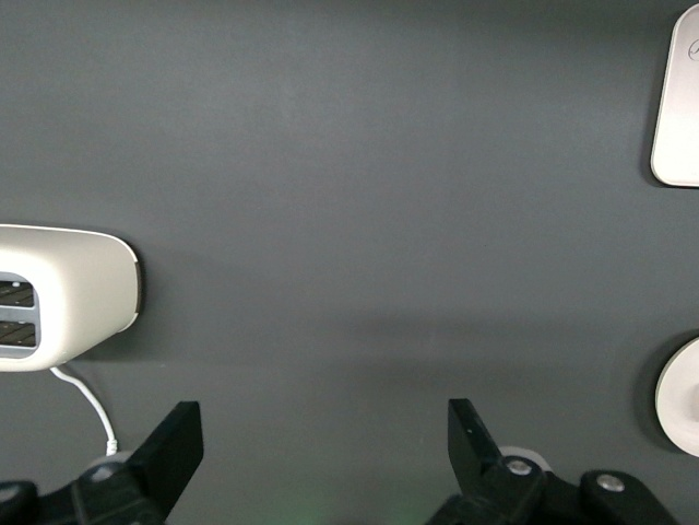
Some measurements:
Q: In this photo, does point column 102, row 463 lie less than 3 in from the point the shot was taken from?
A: Nope.
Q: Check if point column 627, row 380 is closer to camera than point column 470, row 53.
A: Nope.
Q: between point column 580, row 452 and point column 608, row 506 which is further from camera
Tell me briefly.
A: Farther: point column 580, row 452
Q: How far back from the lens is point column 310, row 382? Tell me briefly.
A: 23.9 in.
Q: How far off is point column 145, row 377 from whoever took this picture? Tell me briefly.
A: Maybe 23.7 in.
